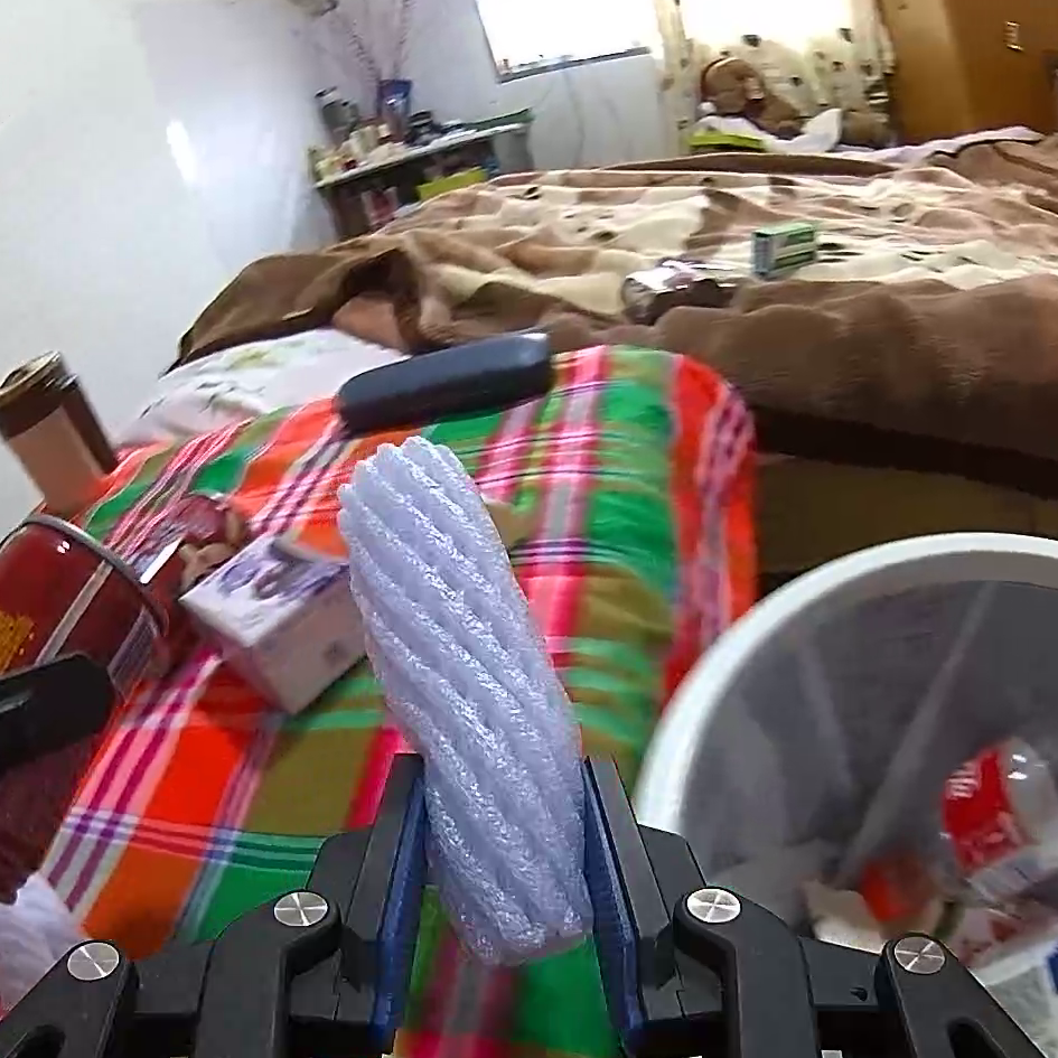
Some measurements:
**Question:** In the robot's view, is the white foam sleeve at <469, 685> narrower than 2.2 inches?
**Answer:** yes

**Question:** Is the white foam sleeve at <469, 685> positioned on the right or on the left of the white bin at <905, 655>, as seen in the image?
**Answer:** left

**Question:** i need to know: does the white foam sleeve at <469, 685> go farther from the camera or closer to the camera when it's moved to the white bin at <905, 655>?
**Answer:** farther

